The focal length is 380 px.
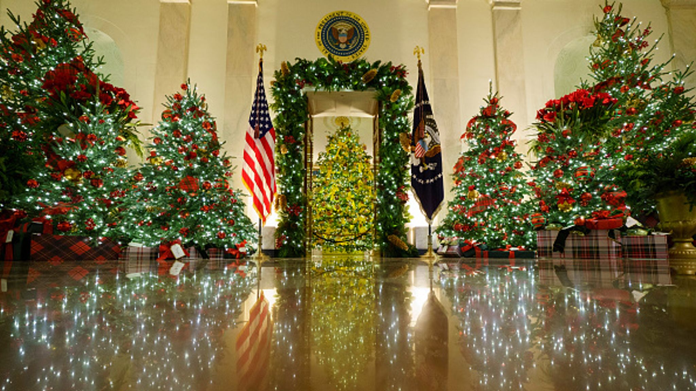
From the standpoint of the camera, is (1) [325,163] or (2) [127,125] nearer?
(2) [127,125]

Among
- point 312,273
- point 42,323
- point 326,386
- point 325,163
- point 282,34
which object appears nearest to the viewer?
point 326,386

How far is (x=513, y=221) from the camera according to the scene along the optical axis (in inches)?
261

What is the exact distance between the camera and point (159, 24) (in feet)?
29.5

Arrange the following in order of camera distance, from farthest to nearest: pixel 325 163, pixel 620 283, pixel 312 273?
1. pixel 325 163
2. pixel 312 273
3. pixel 620 283

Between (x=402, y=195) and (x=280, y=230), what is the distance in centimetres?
247

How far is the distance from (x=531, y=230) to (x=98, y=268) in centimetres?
627

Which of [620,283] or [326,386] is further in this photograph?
[620,283]

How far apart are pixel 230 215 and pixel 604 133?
626 cm

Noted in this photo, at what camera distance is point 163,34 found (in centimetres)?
891

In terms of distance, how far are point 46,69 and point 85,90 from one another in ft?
3.73

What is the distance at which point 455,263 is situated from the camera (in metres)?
3.92

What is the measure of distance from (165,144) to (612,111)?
7.39 m

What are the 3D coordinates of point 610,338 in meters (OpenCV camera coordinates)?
(0.38, 0.21, 0.55)

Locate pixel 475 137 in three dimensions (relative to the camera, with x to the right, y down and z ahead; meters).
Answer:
(2.47, -1.12, 7.28)

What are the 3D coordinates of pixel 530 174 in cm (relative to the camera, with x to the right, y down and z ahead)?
(360, -42, 746)

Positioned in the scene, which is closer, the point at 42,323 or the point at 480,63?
the point at 42,323

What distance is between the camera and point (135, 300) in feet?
3.25

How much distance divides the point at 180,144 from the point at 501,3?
8.17 meters

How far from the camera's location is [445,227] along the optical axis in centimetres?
713

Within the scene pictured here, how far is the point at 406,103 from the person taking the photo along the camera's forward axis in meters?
7.79

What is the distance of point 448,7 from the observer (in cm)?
907

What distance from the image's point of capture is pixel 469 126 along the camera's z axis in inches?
296
